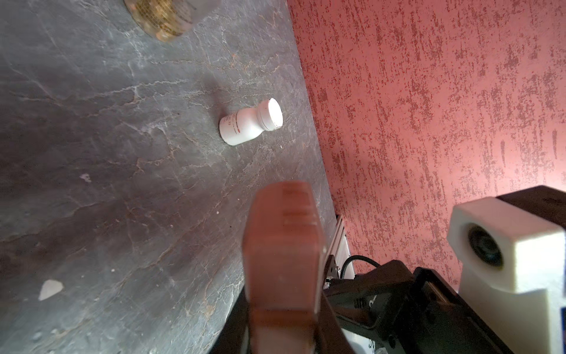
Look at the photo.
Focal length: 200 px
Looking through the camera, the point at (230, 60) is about 0.290 m away.
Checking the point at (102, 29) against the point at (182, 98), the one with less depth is the point at (102, 29).
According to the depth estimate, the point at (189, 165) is 0.198 m from the camera.
